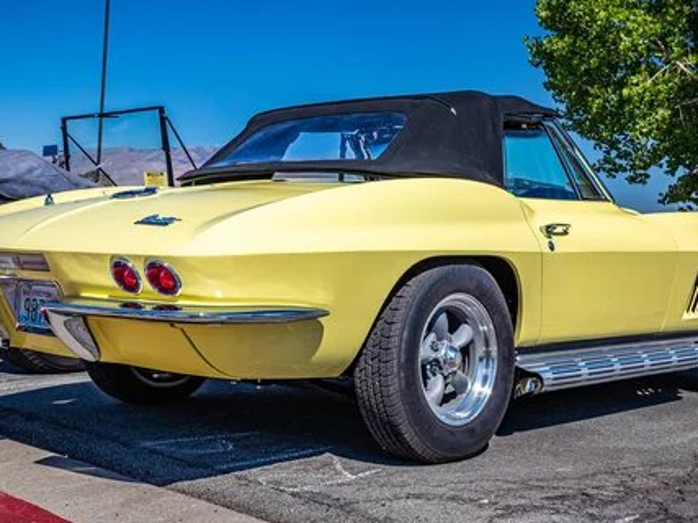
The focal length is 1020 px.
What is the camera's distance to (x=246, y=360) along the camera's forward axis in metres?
3.40

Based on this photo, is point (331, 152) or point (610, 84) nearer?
point (331, 152)

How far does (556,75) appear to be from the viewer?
27.7 meters

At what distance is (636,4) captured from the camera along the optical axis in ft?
90.9

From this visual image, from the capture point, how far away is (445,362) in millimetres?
3960

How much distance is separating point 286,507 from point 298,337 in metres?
0.56

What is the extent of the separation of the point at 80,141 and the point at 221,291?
4.97 m

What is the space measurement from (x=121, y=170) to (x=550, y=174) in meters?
3.84

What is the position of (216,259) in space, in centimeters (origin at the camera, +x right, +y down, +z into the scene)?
(-42, -1, 322)

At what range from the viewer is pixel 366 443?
4313 mm

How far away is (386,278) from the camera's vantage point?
11.9ft

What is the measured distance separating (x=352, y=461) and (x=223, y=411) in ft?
4.29

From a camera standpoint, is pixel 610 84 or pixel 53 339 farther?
pixel 610 84

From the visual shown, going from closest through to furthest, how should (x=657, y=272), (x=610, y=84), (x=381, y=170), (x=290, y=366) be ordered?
(x=290, y=366)
(x=381, y=170)
(x=657, y=272)
(x=610, y=84)

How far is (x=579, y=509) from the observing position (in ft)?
10.8

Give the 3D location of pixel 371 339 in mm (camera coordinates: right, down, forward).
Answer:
(83, 280, 3667)

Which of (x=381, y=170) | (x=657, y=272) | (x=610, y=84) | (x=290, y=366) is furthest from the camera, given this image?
(x=610, y=84)

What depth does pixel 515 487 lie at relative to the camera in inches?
141

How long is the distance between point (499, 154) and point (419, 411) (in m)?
1.38

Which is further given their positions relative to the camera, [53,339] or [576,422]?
[576,422]

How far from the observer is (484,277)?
399cm

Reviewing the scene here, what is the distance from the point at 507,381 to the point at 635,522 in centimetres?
102

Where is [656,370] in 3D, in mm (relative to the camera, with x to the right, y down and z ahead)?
(1476, 522, 4872)
